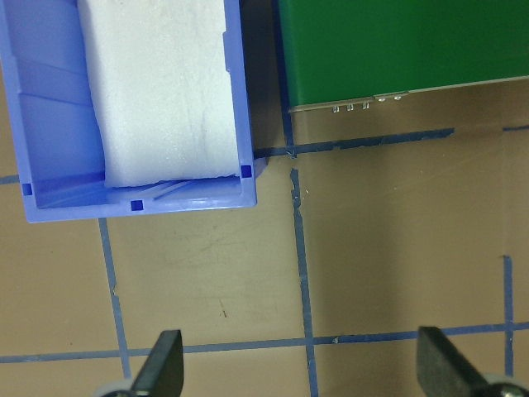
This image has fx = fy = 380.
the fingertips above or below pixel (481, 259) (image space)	below
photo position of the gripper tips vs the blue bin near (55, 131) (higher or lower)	lower
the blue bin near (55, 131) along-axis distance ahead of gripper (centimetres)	21.1
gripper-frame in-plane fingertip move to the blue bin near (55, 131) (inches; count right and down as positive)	(-8.4, -3.9)
